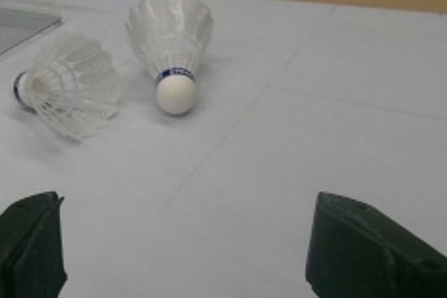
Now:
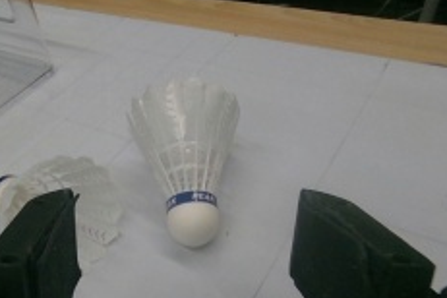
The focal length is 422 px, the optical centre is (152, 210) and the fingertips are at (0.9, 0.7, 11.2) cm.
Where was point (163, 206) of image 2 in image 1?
[153, 85]
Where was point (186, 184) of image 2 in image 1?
[170, 64]
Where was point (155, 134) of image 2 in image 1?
[147, 31]
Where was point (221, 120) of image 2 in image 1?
[198, 23]
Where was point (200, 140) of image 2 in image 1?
[181, 34]
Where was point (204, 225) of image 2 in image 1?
[185, 94]
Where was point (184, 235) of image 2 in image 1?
[169, 102]
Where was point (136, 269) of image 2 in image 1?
[131, 131]
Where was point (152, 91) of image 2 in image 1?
[145, 1]
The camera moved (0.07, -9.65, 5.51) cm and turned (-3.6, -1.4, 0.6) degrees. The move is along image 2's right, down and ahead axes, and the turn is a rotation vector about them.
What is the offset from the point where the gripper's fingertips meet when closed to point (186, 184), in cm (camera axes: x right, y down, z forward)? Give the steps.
Match in image 1: (170, 64)
Lens distortion: small
Corrected for the turn = (170, 64) rotated by (3.6, 1.4, -0.6) degrees = (179, 33)
Parallax in y = 33 - 184 = -151 px
Pixels from centre = 33 - 210 = -177 px
Depth = (focal length * move down - pixels from centre * move ahead) / parallax = (422 * (-9.65) - (-177) * 5.51) / (-151) = (-4072.3 - (-975.27)) / (-151) = -3097.03 / (-151) = 20.5 cm
Right of the camera = (x - centre x) * depth / focal length = (186 - 152) * 20.5 / 422 = 1.7 cm
Down from the camera = (y - centre y) * depth / focal length = (184 - 210) * 20.5 / 422 = -1.3 cm
Offset = (right, down, depth) - fingertips = (1.7, -1.3, 20.5) - (0.9, 0.7, 11.2) = (0.8, -2.0, 9.3) cm
Is that point where the fingertips would close? no
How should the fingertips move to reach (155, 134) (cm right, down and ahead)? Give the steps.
Match in image 1: (147, 31)
Lens distortion: small
Corrected for the turn = (147, 31) rotated by (3.6, 1.4, -0.6) degrees = (155, -1)
Parallax in y = -1 - 134 = -135 px
Pixels from centre = -1 - 210 = -211 px
Depth = (focal length * move down - pixels from centre * move ahead) / parallax = (422 * (-9.65) - (-211) * 5.51) / (-135) = (-4072.3 - (-1162.61)) / (-135) = -2909.69 / (-135) = 21.6 cm
Right of the camera = (x - centre x) * depth / focal length = (155 - 152) * 21.6 / 422 = 0.2 cm
Down from the camera = (y - centre y) * depth / focal length = (134 - 210) * 21.6 / 422 = -3.9 cm
Offset = (right, down, depth) - fingertips = (0.2, -3.9, 21.6) - (0.9, 0.7, 11.2) = (-0.7, -4.6, 10.4) cm
Is that point where the fingertips would close? no
